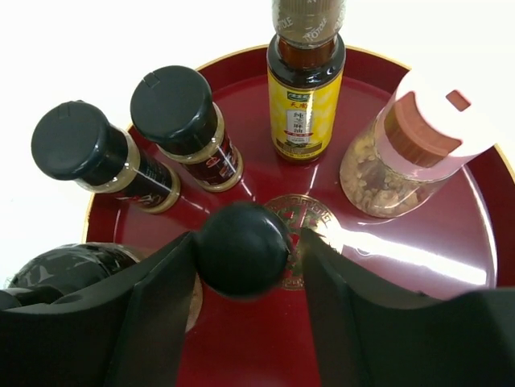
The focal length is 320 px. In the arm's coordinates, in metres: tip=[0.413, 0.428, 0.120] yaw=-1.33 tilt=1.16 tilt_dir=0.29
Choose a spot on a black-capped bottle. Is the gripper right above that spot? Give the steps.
Black-capped bottle: pixel (241, 256)
Going straight down, the gripper lands at: (248, 237)
Error right in the image ≈ 0.001 m
Error up in the image ≈ -0.010 m
Image right, in the arm's axes = (cos(yaw), sin(yaw)) = (cos(-1.33), sin(-1.33)) = (0.238, -0.971)
Image up, in the arm's axes = (-sin(yaw), cos(yaw)) = (0.971, 0.238)
Move = error right × image right + error up × image up = 0.001 × (0.238, -0.971) + (-0.010) × (0.971, 0.238) = (-0.009, -0.003) m
Target = tip + move = (0.413, 0.428) + (-0.009, -0.003) = (0.404, 0.425) m
Distance to move = √((-0.009)² + (-0.003)²) = 0.009 m
Lined up (within 0.02 m)? 0.009 < 0.02, so yes
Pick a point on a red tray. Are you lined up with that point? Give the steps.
Red tray: pixel (394, 270)
Going straight down, the gripper lands at: (248, 237)
Error right in the image ≈ 0.091 m
Error up in the image ≈ -0.013 m
Image right, in the arm's axes = (cos(yaw), sin(yaw)) = (cos(-1.33), sin(-1.33)) = (0.238, -0.971)
Image up, in the arm's axes = (-sin(yaw), cos(yaw)) = (0.971, 0.238)
Move = error right × image right + error up × image up = 0.091 × (0.238, -0.971) + (-0.013) × (0.971, 0.238) = (0.009, -0.091) m
Target = tip + move = (0.413, 0.428) + (0.009, -0.091) = (0.422, 0.337) m
Distance to move = √(0.009² + (-0.091)²) = 0.091 m
Lined up (within 0.02 m)? 0.091 ≥ 0.02, so no
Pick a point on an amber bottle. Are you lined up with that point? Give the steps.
Amber bottle: pixel (306, 105)
Going straight down, the gripper lands at: (248, 237)
Error right in the image ≈ 0.031 m
Error up in the image ≈ 0.066 m
Image right, in the arm's axes = (cos(yaw), sin(yaw)) = (cos(-1.33), sin(-1.33)) = (0.238, -0.971)
Image up, in the arm's axes = (-sin(yaw), cos(yaw)) = (0.971, 0.238)
Move = error right × image right + error up × image up = 0.031 × (0.238, -0.971) + 0.066 × (0.971, 0.238) = (0.071, -0.014) m
Target = tip + move = (0.413, 0.428) + (0.071, -0.014) = (0.484, 0.414) m
Distance to move = √(0.071² + (-0.014)²) = 0.072 m
Lined up (within 0.02 m)? 0.072 ≥ 0.02, so no
